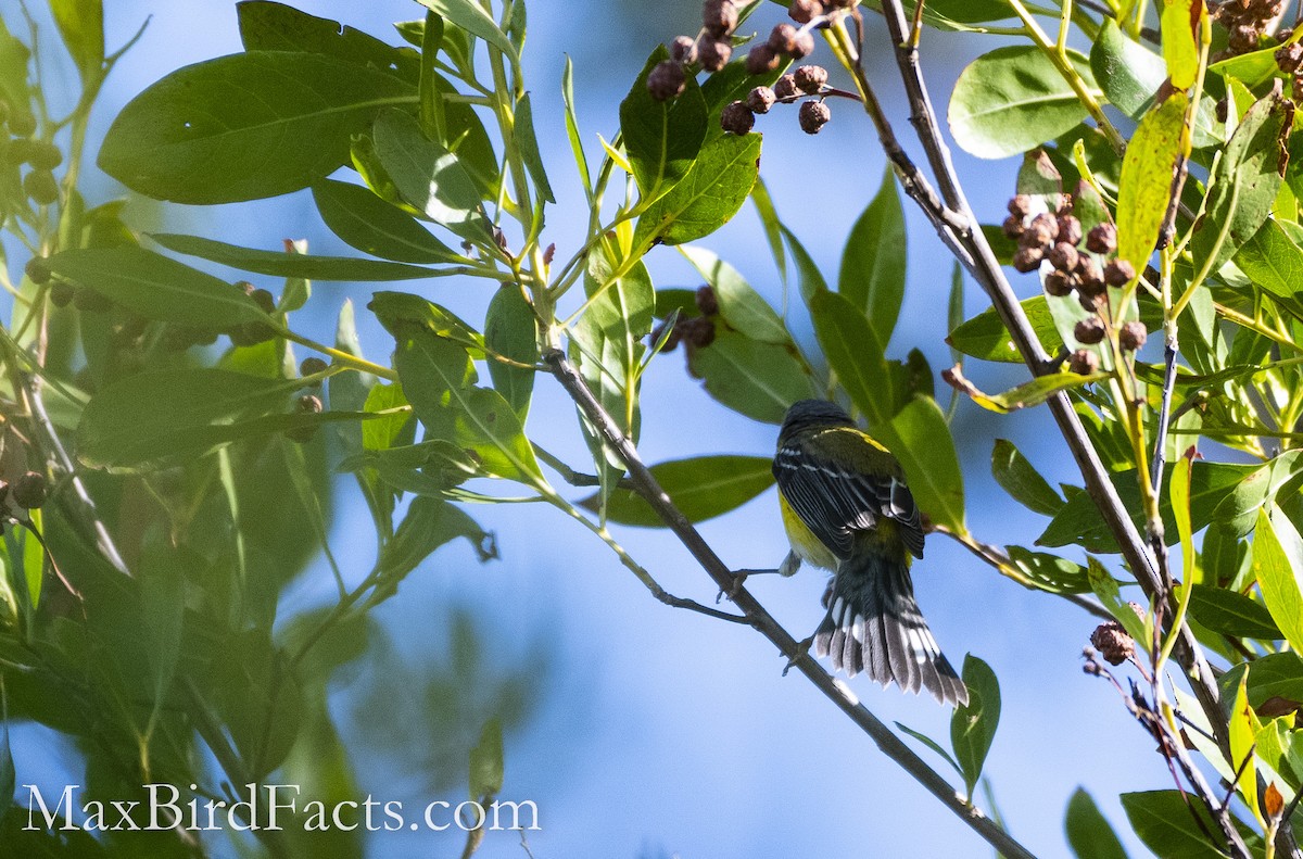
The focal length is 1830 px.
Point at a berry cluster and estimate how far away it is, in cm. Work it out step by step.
Location: (1074, 270)
Endpoints: (1027, 194), (1125, 351)
Size in the image = sqrt((1125 - 1027)**2 + (351 - 194)**2) = 185 px
Actual size ~ 5.1 cm
Depth = focal length * actual size / size in the image = 1830 * 5.1 / 185 = 50.4 cm
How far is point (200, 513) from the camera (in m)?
0.53
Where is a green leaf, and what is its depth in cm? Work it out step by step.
Location: (243, 122)
Endpoints: (100, 161), (413, 88)
Size in the image = sqrt((413 - 100)**2 + (161 - 88)**2) = 321 px
Actual size ~ 10.0 cm
Depth = focal length * actual size / size in the image = 1830 * 10.0 / 321 = 57.0 cm
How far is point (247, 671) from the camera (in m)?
0.50
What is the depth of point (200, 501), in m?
0.54
